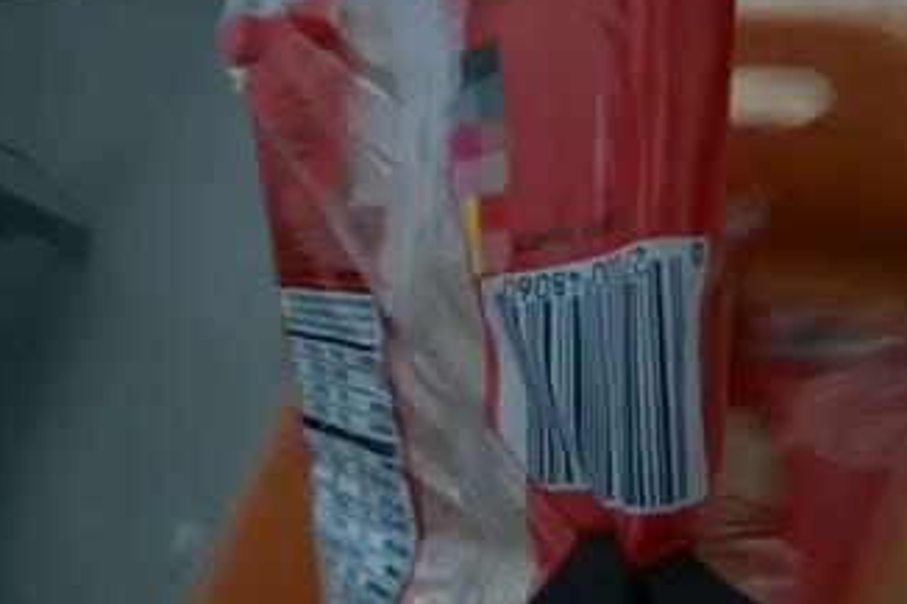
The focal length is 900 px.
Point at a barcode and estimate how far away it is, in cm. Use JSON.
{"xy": [594, 318], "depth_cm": 10.5}
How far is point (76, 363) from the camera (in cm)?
198.7
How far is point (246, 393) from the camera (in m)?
1.663
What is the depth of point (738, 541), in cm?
27.0
